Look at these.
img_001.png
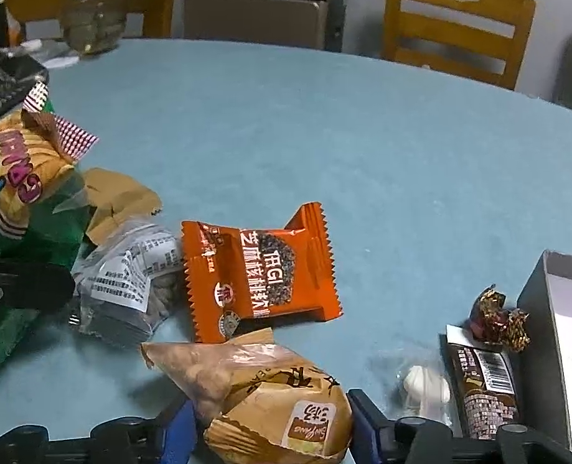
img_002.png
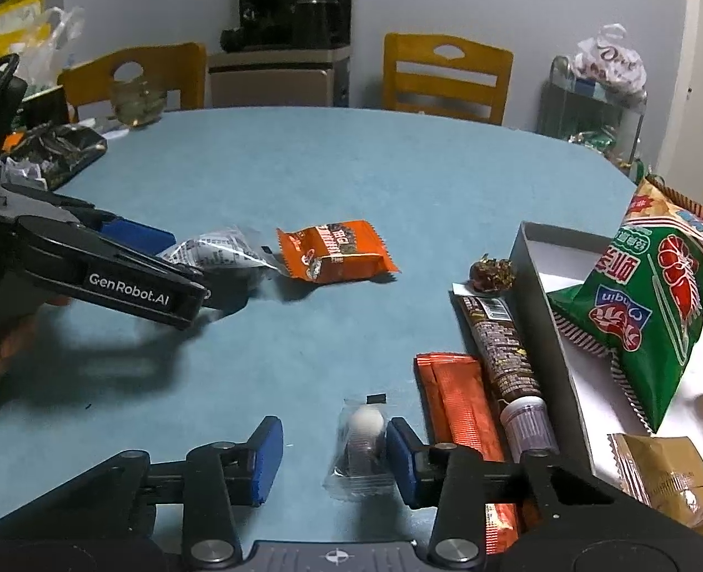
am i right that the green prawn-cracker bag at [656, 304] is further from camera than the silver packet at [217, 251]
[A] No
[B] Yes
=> [A] No
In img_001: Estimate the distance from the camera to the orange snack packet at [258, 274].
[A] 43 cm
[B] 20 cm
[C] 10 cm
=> [B] 20 cm
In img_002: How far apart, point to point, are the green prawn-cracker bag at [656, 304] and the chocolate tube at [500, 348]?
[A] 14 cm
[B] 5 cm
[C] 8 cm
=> [C] 8 cm
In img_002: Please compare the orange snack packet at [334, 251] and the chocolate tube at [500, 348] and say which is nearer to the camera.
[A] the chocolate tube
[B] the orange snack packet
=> [A] the chocolate tube
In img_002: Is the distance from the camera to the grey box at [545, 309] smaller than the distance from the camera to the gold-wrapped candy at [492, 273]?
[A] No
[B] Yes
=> [B] Yes
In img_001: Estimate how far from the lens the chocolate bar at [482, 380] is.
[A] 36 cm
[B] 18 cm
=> [B] 18 cm
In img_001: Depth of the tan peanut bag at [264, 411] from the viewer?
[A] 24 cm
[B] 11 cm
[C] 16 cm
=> [B] 11 cm
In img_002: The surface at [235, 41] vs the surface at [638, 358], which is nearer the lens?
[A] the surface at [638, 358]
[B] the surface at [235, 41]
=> [A] the surface at [638, 358]
